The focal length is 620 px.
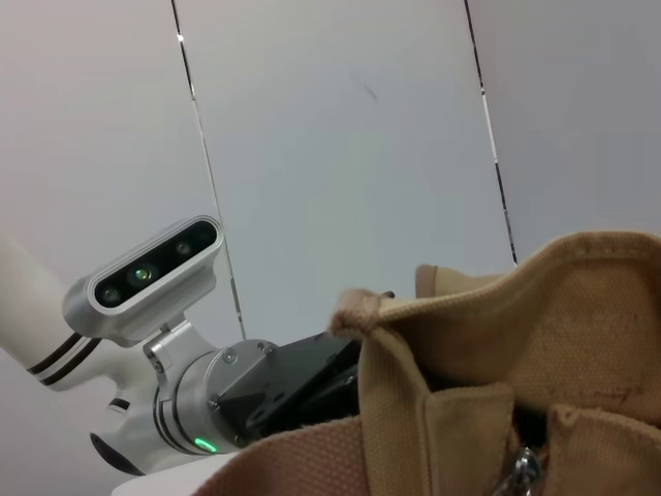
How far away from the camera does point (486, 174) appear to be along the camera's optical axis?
0.88m

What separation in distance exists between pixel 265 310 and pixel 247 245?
0.09 meters

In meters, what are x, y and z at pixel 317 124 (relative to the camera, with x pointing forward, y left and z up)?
(0.802, 0.026, 0.160)

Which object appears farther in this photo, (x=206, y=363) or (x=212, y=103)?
(x=212, y=103)

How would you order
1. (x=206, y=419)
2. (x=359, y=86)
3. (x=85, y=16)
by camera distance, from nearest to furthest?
1. (x=206, y=419)
2. (x=85, y=16)
3. (x=359, y=86)

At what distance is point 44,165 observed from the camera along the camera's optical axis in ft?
2.29

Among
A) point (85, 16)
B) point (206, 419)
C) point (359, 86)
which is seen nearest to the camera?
point (206, 419)

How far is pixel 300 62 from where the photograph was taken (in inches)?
31.22

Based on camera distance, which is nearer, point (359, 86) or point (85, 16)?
point (85, 16)

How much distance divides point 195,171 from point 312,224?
0.522 feet

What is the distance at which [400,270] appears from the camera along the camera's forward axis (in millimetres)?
840

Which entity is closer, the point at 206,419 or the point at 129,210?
the point at 206,419

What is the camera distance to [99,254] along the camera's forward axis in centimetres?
71.6

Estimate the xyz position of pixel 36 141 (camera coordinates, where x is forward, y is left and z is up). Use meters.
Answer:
(0.694, 0.331, 0.119)

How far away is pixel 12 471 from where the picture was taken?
68.7 cm

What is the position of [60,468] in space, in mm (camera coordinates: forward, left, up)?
(703, 308, -244)

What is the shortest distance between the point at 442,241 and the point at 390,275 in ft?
0.29

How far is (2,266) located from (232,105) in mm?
429

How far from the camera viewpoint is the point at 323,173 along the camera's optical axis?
80.5 centimetres

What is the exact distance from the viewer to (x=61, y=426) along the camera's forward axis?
703 millimetres

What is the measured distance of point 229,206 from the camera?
0.77 metres

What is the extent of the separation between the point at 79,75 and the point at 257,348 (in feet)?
1.79

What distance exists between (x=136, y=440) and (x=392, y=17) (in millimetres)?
674
